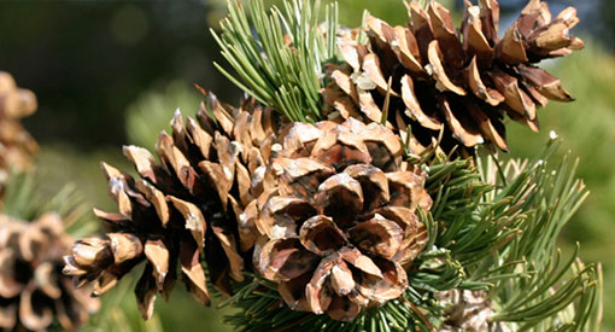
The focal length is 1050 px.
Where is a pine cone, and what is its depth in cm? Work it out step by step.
Location: (181, 205)
Opposite edges: (101, 292), (261, 109)
Size in the image = √((261 - 101)² + (292 - 109)²) = 243 px
Physical size ≈ 8.0 cm
Depth = focal length · physical size / size in the image = 1050 · 8.0 / 243 = 34.6 cm
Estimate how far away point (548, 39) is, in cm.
33.2
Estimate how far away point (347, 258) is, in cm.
30.8
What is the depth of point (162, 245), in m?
0.341
